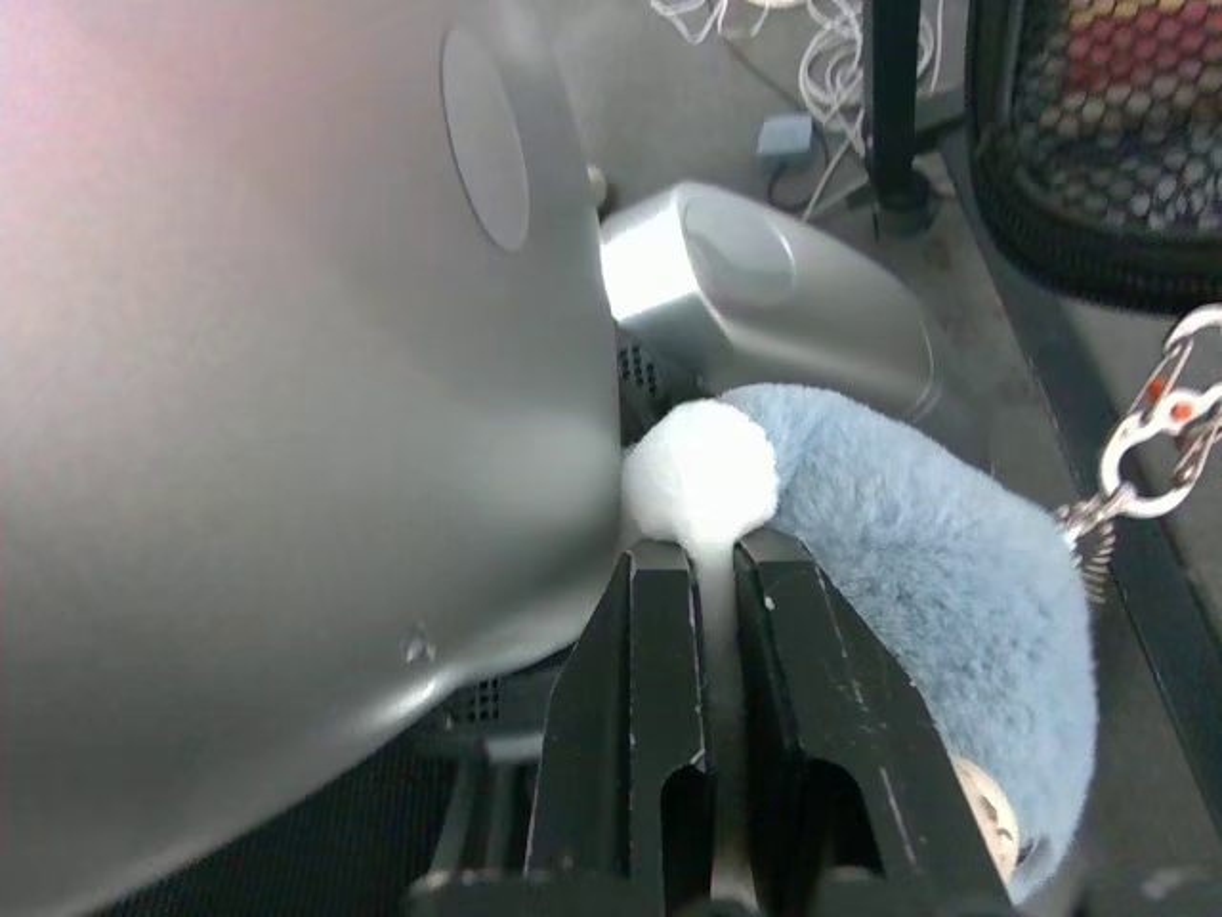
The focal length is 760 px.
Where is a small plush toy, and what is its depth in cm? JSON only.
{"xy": [957, 568], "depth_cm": 10.2}
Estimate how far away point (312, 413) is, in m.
0.077
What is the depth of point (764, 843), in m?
0.071
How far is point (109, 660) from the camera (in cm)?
7.4
